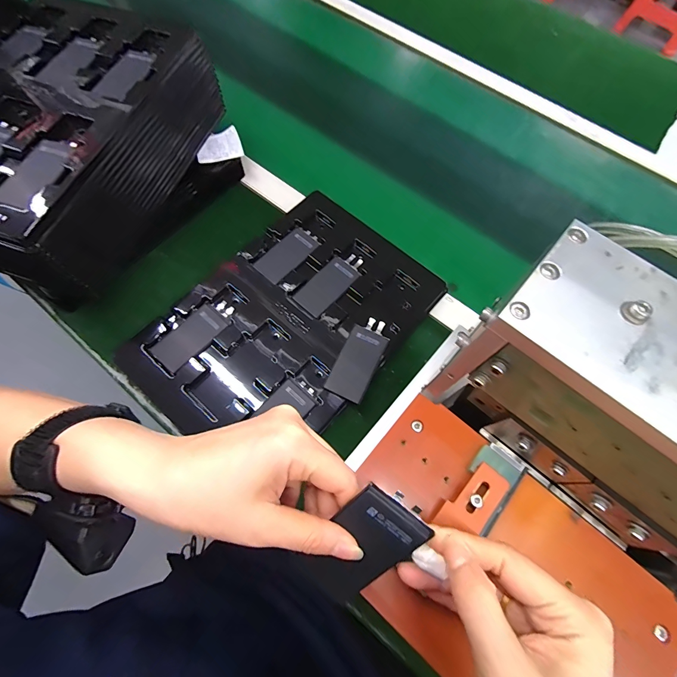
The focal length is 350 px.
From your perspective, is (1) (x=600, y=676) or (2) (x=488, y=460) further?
(2) (x=488, y=460)

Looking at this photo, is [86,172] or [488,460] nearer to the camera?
[488,460]

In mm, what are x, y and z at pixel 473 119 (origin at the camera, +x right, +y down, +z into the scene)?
(251, -408, 656)

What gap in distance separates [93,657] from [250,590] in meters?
0.22

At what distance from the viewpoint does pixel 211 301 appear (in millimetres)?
427

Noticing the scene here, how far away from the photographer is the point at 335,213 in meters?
0.48

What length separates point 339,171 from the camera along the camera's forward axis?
63.8 centimetres

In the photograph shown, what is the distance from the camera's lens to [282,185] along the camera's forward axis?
0.54 metres

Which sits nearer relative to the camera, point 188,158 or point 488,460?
point 488,460

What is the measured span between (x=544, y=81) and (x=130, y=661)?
106.2 cm

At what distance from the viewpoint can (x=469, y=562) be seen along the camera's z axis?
170mm

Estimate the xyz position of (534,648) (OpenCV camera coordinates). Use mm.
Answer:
(86, 136, 155)

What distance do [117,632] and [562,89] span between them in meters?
1.04

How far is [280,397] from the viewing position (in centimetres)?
38.3

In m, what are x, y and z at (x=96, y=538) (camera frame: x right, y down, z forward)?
(-0.149, 0.123, 0.217)

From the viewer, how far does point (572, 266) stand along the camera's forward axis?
0.18 m

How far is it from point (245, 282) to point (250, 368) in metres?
0.11

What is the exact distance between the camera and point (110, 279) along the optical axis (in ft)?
1.47

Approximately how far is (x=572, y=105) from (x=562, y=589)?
87.4 centimetres

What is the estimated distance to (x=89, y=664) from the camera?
0.19 m

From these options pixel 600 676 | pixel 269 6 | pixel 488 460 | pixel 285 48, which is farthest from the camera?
pixel 269 6

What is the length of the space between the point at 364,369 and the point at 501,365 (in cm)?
20.9

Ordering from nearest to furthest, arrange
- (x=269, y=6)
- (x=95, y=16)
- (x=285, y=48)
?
(x=95, y=16) < (x=285, y=48) < (x=269, y=6)
